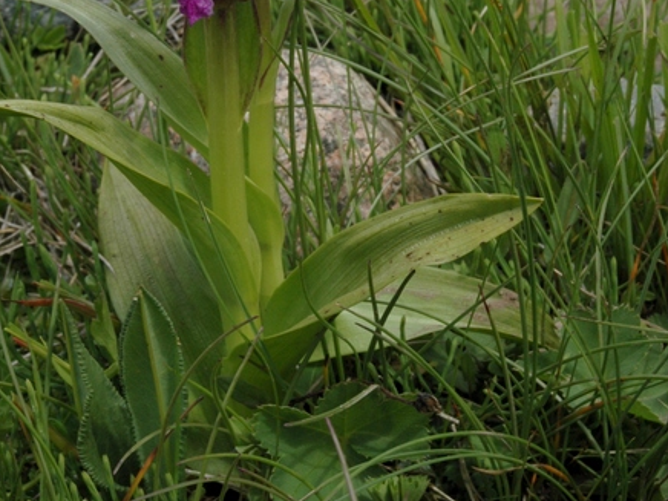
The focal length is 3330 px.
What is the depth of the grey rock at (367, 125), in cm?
97.2
